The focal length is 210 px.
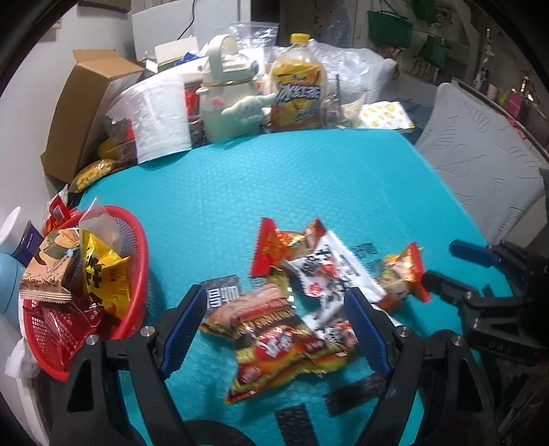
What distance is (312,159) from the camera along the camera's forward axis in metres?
0.285

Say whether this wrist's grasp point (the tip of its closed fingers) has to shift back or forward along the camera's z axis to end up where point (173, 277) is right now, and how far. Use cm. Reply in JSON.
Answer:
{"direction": "forward", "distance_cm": 5.5}

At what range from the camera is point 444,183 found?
0.277 m

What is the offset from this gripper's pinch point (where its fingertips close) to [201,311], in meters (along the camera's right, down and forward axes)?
(-0.039, 0.009, -0.026)

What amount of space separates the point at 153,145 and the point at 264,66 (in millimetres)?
223

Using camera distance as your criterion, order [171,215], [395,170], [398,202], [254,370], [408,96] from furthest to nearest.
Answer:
[408,96], [395,170], [398,202], [171,215], [254,370]

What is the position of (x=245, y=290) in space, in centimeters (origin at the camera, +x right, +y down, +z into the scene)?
(-2.4, 5.2, 18.1)

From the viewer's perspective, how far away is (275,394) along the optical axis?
0.126 metres

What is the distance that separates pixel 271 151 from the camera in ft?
0.943

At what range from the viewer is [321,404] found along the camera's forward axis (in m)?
0.119

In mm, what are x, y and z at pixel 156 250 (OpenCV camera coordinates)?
(-126, 19, 201)

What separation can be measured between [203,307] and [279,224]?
13.3 centimetres

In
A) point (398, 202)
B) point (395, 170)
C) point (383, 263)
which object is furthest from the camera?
point (395, 170)

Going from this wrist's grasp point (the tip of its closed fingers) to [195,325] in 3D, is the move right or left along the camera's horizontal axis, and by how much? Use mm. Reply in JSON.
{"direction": "left", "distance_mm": 39}

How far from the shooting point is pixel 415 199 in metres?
0.252

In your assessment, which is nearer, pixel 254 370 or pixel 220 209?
pixel 254 370

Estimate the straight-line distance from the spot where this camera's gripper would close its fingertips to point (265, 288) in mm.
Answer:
21

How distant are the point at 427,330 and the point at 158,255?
0.287 metres

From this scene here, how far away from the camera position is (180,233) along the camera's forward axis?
213mm

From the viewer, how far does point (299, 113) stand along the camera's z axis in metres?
0.316

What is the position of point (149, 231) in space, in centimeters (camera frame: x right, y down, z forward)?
(-14.3, -0.1, 21.4)

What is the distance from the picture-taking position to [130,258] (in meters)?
0.137

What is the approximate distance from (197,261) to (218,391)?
123mm

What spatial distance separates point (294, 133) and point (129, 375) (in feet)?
1.254

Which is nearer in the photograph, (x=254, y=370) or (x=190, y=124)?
(x=254, y=370)

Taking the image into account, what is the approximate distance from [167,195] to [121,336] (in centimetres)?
18.9

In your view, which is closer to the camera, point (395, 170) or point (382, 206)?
point (382, 206)
